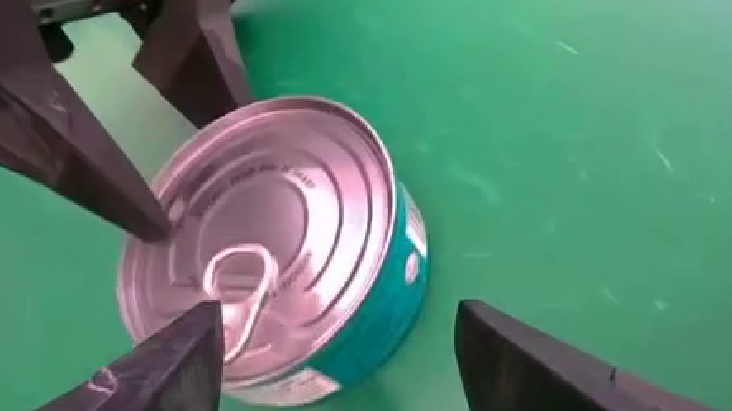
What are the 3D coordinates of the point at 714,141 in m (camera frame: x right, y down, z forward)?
(0.088, -0.016, 0.149)

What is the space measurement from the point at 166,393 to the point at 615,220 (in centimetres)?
12.2

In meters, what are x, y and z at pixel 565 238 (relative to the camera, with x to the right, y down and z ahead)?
(0.052, 0.009, 0.149)

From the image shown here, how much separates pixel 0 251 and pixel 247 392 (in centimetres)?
17.5

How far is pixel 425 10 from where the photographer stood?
21.0 cm

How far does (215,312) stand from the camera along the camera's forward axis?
0.095 metres

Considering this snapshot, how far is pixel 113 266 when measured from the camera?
20.1cm

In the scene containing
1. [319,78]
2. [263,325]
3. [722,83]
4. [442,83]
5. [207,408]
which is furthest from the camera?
[319,78]

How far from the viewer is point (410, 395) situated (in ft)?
0.461

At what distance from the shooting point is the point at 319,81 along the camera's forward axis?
0.212 metres

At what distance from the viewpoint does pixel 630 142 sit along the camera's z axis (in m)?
0.156

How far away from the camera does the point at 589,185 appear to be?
0.154 meters

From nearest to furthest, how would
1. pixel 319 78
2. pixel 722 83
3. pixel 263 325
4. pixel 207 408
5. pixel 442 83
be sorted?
pixel 207 408 < pixel 263 325 < pixel 722 83 < pixel 442 83 < pixel 319 78

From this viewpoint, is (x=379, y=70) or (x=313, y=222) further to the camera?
(x=379, y=70)

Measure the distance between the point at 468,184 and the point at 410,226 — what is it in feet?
0.106

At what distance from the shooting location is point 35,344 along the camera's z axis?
195 millimetres

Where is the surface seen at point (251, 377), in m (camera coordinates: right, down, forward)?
(-0.027, 0.041, 0.123)

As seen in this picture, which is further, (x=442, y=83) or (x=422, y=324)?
(x=442, y=83)

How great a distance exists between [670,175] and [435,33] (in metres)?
0.093

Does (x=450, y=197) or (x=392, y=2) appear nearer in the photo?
(x=450, y=197)

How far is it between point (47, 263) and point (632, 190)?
0.218 meters

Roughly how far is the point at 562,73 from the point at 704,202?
2.23 inches

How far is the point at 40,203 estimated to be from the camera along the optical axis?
238mm
